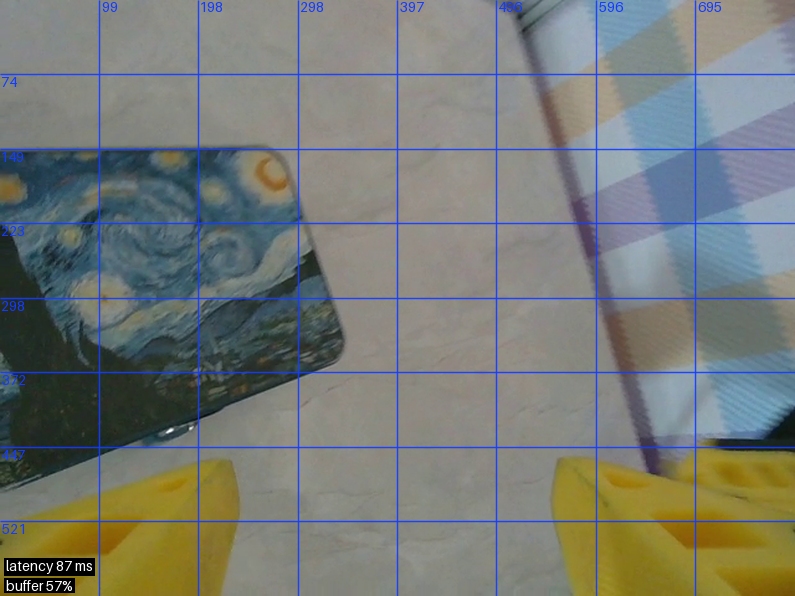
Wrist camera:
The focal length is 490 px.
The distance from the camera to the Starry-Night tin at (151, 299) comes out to 8.5 in.
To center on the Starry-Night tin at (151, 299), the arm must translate left.
